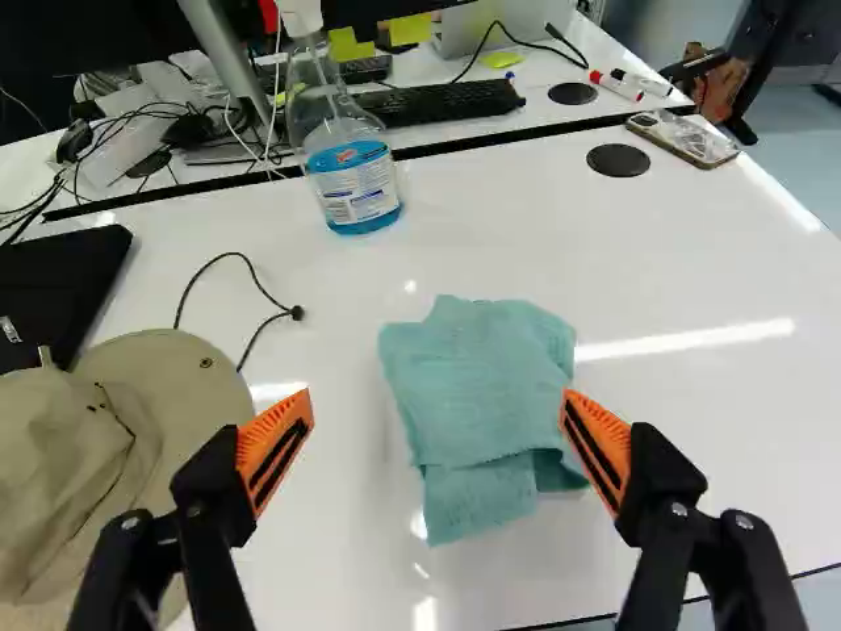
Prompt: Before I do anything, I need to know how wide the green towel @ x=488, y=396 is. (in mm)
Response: 130

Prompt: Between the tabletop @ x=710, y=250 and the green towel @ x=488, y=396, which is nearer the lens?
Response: green towel

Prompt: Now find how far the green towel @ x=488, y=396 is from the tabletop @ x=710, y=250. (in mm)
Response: 354

